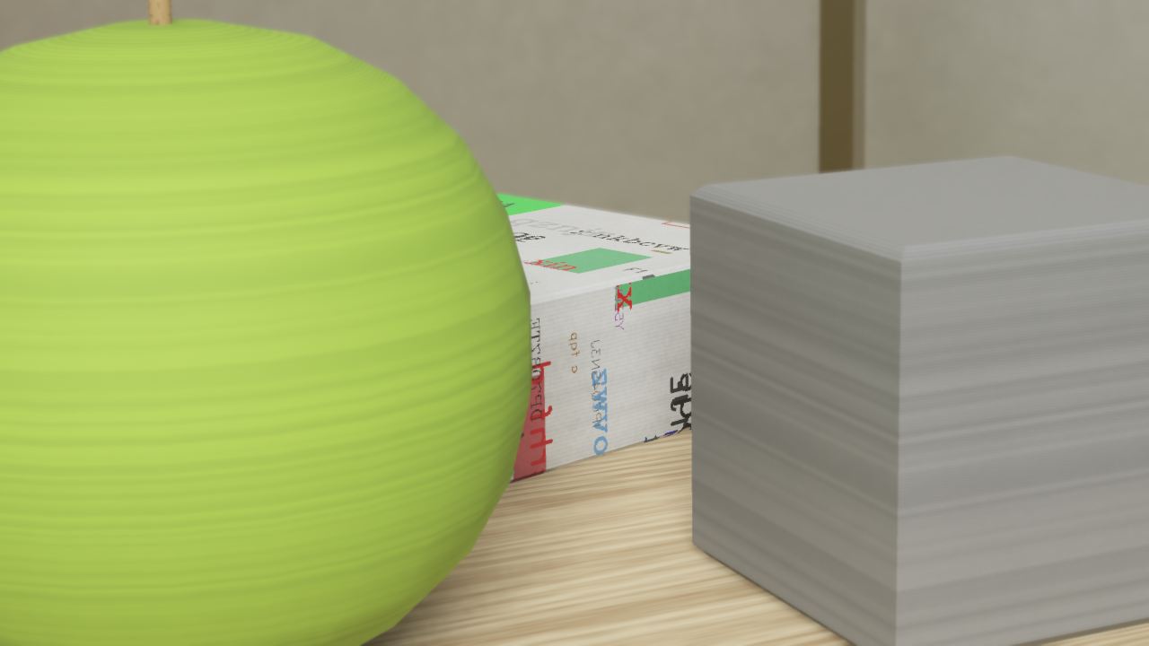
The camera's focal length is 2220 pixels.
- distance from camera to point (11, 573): 22.0 centimeters
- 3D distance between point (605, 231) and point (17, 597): 16.6 centimeters
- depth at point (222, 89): 22.5 centimeters
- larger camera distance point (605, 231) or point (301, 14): point (301, 14)
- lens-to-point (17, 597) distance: 22.2 centimeters
